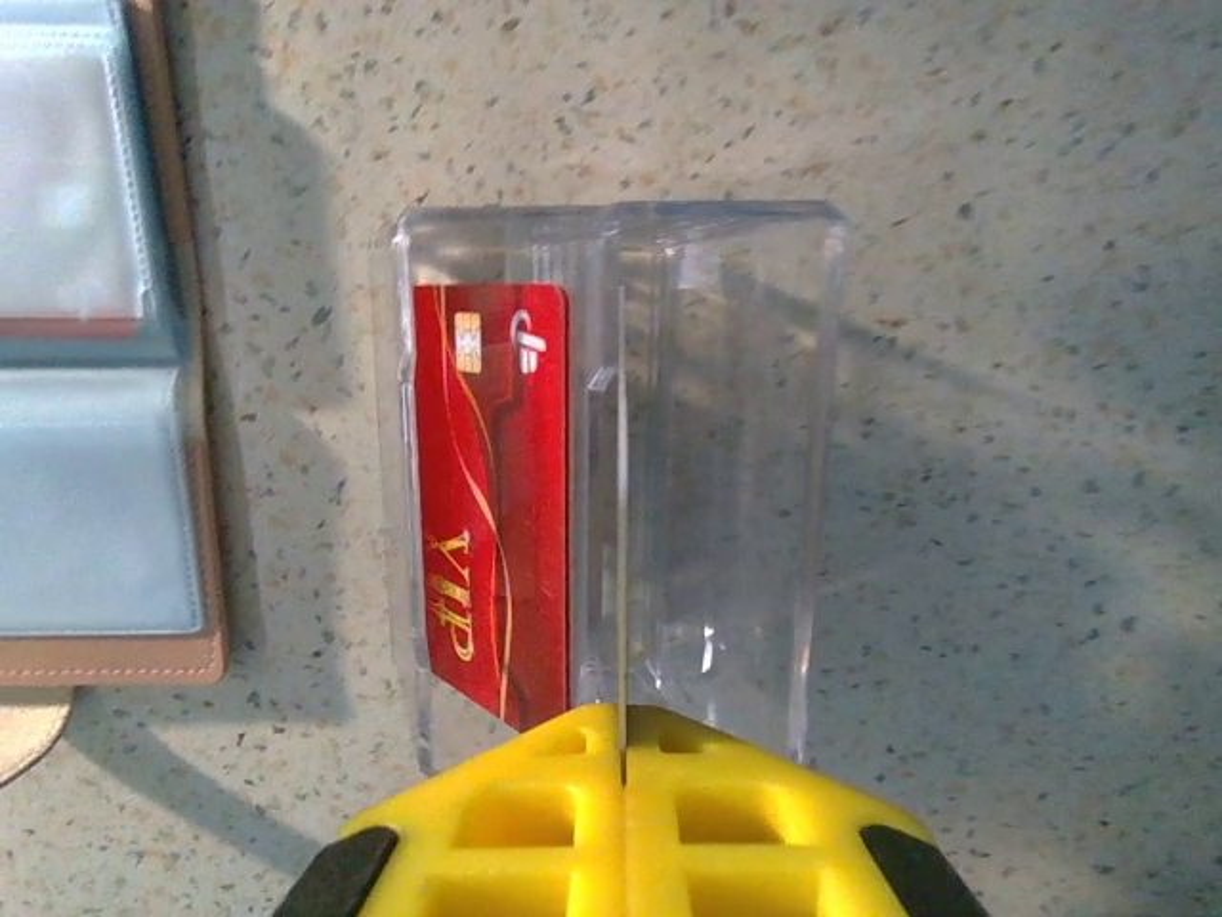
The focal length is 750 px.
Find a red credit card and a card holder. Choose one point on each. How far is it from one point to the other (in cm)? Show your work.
Red credit card: pixel (489, 339), depth: about 12.2 cm
Card holder: pixel (107, 514), depth: about 16.4 cm
Offset in the image plane: about 9.7 cm
Depth offset = 16.4 - 12.2 = 4.2 cm
Total distance = sqrt(offset in the image plane^2 + depth offset^2) = sqrt(9.7^2 + 4.2^2) = 10.6 cm
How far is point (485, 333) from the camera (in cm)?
12.3
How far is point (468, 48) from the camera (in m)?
0.153
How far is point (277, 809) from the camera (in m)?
0.193
